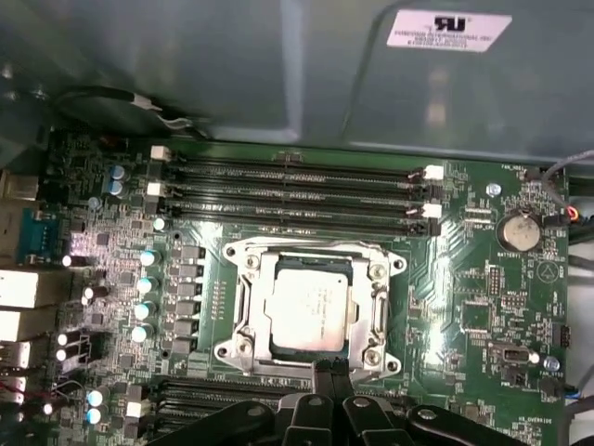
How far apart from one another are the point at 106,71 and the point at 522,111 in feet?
0.568

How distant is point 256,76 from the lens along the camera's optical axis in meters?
0.146

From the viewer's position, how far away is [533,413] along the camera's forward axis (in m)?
0.200

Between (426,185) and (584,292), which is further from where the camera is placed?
(584,292)

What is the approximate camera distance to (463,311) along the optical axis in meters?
0.204

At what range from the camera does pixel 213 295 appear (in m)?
0.207

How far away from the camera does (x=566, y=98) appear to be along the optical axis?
5.43 inches

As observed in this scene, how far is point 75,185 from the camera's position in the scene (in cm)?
21.4

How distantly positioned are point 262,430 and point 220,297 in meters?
0.117

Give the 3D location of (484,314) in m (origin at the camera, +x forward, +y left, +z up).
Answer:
(0.204, -0.106, -0.047)

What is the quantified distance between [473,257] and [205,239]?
5.99 inches

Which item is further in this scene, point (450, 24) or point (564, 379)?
point (564, 379)

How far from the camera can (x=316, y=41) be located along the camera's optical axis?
113 mm

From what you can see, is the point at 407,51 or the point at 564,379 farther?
the point at 564,379

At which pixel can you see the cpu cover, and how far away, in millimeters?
(262, 308), 199 millimeters

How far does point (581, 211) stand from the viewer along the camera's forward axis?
0.224m

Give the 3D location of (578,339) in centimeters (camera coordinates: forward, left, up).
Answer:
(21.6, -16.9, -6.5)

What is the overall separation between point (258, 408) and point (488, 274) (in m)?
0.160
